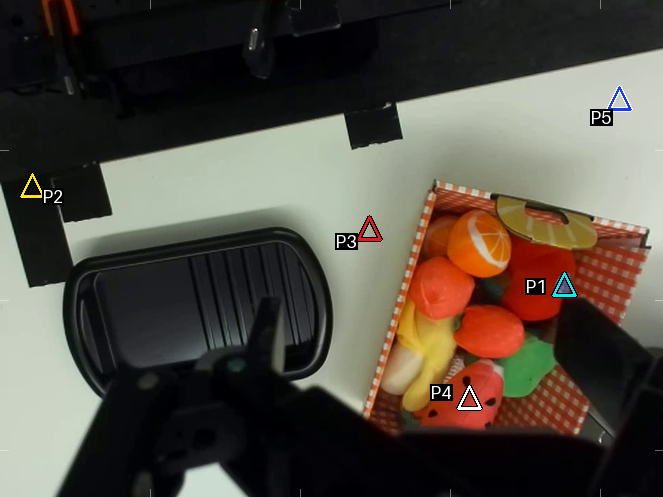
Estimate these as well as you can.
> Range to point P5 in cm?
46.9 cm
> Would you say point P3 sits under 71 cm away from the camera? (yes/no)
Yes
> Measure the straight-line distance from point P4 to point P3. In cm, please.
17.8 cm
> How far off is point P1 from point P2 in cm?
49.6 cm
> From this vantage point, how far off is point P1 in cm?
41.2 cm
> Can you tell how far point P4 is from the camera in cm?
43.0 cm
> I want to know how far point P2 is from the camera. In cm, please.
49.1 cm
